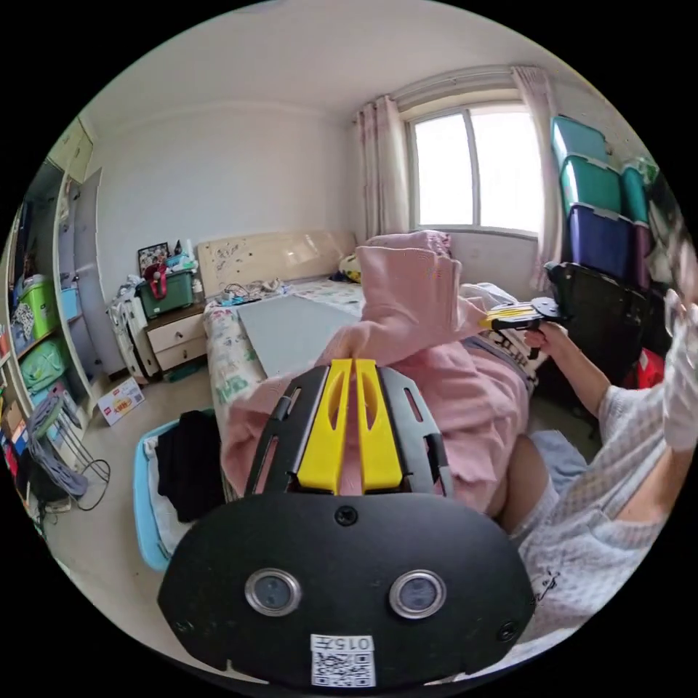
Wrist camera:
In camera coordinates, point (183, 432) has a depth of 0.72 metres.
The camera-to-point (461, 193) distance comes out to 2.09 metres.
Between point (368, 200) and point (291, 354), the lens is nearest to point (291, 354).
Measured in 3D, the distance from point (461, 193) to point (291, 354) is 3.20 metres.
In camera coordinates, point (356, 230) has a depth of 3.44 metres.
